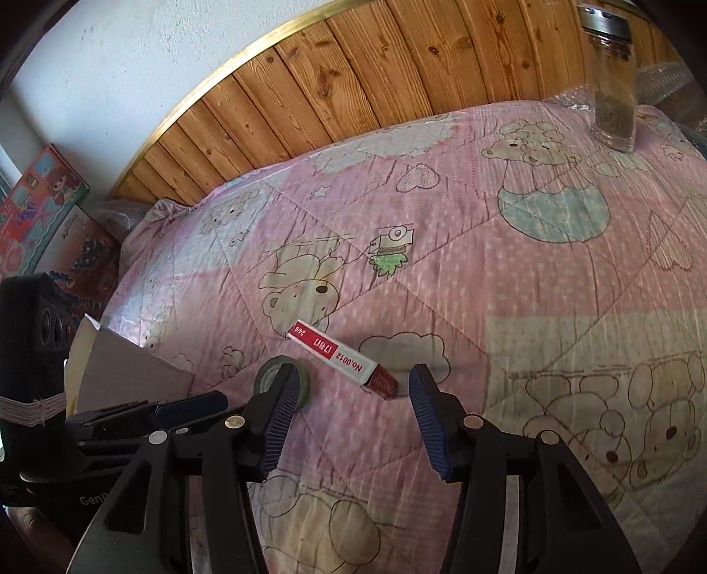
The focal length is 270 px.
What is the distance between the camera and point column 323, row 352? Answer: 15.6 cm.
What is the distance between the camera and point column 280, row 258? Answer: 29.0 cm.
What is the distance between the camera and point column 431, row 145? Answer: 29.0 cm.
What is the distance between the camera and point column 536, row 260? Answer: 16.2 cm.
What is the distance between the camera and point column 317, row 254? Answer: 26.4 cm.
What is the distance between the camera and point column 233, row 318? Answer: 27.0 cm.
